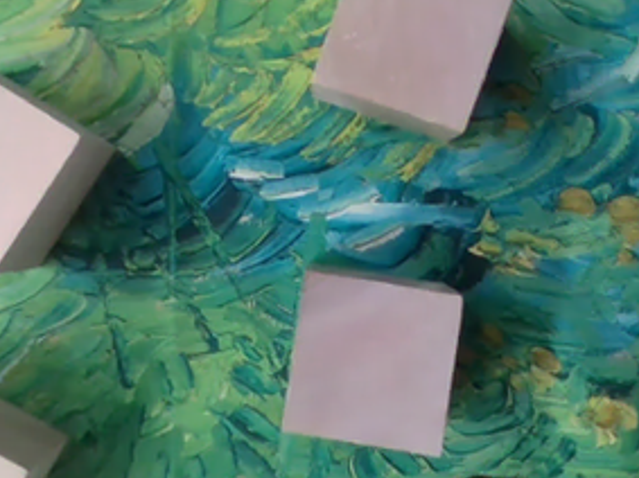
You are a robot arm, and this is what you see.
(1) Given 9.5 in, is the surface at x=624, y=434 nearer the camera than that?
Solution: no
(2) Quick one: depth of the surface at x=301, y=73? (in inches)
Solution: 16.7
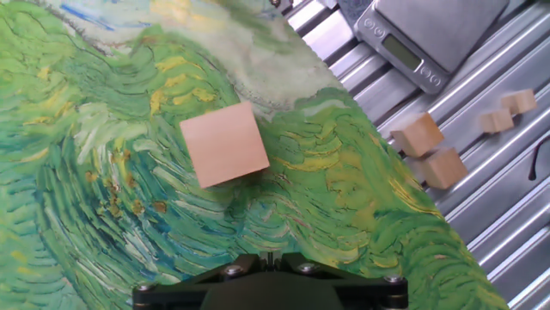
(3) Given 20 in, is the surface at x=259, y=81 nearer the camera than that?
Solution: yes
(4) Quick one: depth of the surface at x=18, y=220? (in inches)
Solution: 14.2
